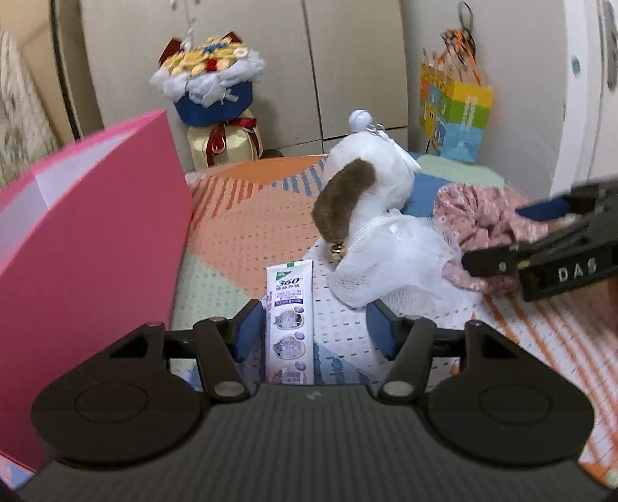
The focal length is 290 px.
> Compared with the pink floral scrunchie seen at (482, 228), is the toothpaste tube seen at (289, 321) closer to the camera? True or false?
true
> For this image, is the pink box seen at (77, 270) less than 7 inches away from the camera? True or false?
true
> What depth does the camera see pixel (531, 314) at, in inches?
5.4 inches
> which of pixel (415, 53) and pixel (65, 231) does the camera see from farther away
pixel (415, 53)
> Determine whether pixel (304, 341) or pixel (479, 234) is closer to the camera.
pixel (304, 341)
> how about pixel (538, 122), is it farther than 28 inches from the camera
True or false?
false
